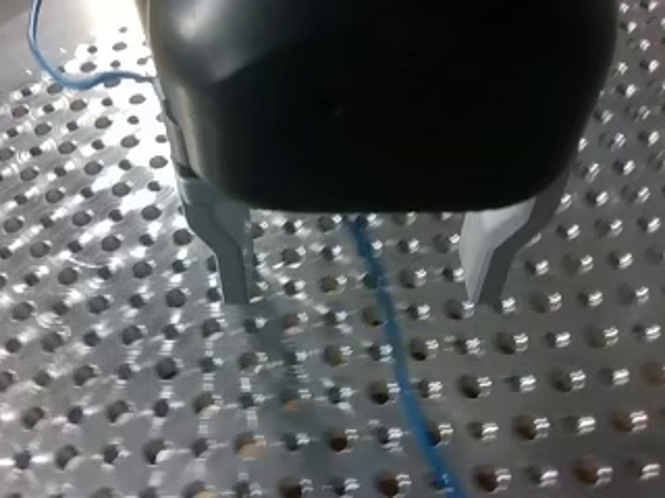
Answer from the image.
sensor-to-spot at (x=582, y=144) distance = 253 millimetres
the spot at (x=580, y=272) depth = 218 millimetres
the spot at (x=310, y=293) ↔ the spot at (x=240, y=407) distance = 48 millimetres
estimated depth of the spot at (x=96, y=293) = 232 millimetres
